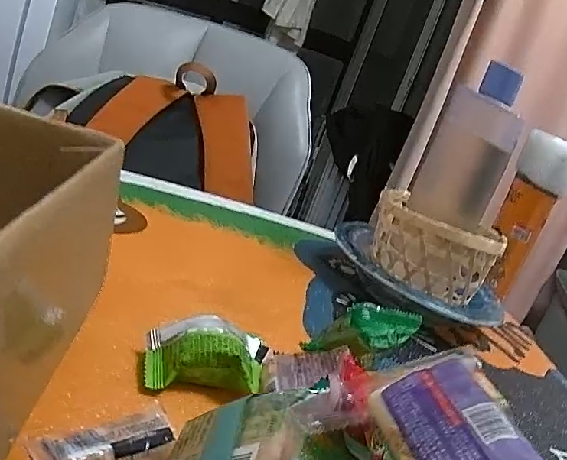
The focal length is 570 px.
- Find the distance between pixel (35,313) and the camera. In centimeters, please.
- 17.1 cm
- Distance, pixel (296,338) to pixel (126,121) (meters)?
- 0.518 m
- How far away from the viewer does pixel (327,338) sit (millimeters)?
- 340 mm
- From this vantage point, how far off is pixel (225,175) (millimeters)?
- 765 mm
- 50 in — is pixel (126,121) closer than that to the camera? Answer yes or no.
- yes
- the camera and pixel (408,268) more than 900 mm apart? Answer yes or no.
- no
